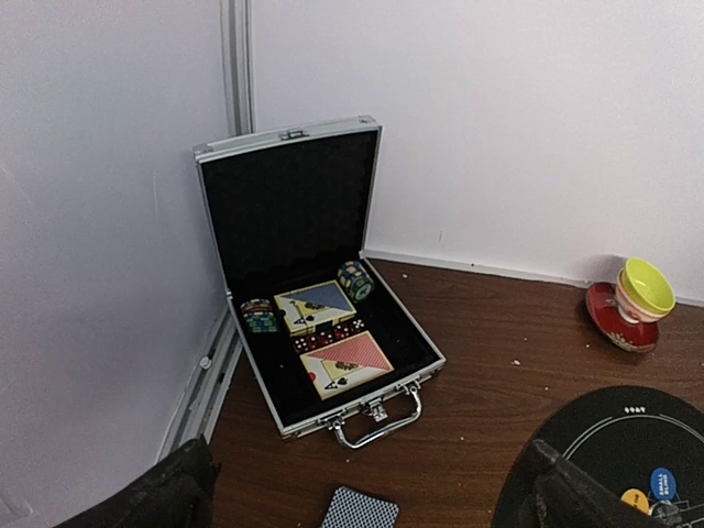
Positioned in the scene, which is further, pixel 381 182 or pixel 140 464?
pixel 381 182

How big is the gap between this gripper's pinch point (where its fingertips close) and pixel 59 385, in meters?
0.268

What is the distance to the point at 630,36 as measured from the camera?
1.088 ft

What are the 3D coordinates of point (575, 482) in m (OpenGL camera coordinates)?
(0.048, -0.047, -0.065)

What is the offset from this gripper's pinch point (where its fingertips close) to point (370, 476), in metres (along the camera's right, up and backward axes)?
(0.008, -0.154, -0.250)

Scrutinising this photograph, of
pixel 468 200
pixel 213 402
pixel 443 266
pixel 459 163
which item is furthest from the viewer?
pixel 443 266

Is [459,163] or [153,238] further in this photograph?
[459,163]

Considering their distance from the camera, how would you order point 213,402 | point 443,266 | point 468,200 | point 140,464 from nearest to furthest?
point 140,464 < point 213,402 < point 468,200 < point 443,266

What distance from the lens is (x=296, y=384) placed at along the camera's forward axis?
0.394 metres

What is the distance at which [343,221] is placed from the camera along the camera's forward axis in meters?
0.475

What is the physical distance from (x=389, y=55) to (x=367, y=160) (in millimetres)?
149

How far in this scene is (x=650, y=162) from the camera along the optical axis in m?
0.441

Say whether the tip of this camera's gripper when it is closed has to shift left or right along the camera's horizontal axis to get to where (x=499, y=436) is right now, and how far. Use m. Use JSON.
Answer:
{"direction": "right", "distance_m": 0.159}

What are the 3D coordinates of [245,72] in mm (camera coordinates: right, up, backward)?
(-154, 271, -428)

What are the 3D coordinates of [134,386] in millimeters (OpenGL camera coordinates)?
(-237, -116, -326)

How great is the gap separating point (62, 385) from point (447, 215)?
1.767 ft

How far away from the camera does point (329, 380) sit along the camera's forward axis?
39.7 centimetres

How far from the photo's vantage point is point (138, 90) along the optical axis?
10.22 inches

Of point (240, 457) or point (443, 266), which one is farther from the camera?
point (443, 266)

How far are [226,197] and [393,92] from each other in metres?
0.258

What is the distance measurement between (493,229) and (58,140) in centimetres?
57.1

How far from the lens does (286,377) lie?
1.308 ft

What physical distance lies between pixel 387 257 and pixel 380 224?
0.186 feet

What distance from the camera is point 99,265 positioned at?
0.260 meters

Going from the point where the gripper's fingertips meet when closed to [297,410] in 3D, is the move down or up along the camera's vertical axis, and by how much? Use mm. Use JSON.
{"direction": "down", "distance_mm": 89}

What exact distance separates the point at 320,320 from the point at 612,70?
522 mm

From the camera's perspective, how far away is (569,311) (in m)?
0.540
